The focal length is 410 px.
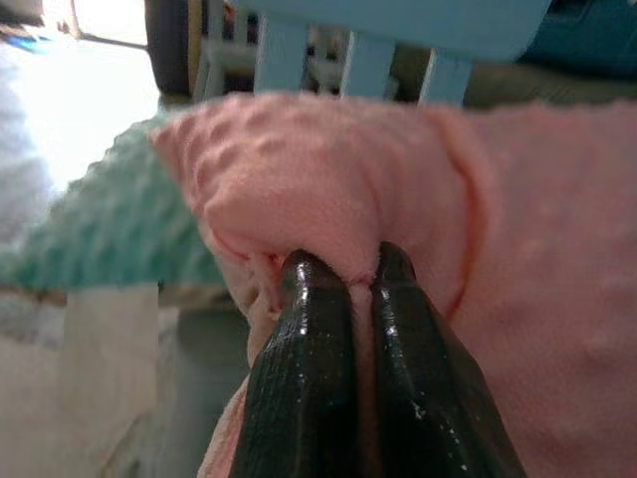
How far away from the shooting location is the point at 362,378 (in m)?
0.068

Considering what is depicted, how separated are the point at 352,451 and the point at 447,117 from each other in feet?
0.458

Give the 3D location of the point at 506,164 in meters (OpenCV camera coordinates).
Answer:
(0.065, -0.027, 0.145)

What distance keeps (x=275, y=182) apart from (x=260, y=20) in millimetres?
354

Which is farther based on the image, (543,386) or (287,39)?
(287,39)

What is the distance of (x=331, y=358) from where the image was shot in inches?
2.43

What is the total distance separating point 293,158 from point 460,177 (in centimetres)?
6.6

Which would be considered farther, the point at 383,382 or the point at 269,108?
the point at 269,108

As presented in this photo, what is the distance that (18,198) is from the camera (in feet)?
2.965

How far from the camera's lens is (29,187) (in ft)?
3.082

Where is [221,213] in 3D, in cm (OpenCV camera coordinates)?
(-2.6, -0.7, 10.4)

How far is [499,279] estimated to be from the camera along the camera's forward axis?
0.364ft

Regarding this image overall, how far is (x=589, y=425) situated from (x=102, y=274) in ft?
0.695

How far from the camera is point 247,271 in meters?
0.110

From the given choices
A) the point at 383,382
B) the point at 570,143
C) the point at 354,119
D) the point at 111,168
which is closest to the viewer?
the point at 383,382

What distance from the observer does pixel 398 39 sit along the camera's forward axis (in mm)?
409

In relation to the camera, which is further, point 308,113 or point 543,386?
point 308,113

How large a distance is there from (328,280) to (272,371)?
0.073 ft

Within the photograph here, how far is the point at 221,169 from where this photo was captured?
131mm

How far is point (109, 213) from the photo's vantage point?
0.713ft

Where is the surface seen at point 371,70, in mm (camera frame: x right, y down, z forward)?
(50, -176, 421)

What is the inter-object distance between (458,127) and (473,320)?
3.33 inches

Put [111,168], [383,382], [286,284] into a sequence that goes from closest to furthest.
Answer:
[383,382] < [286,284] < [111,168]
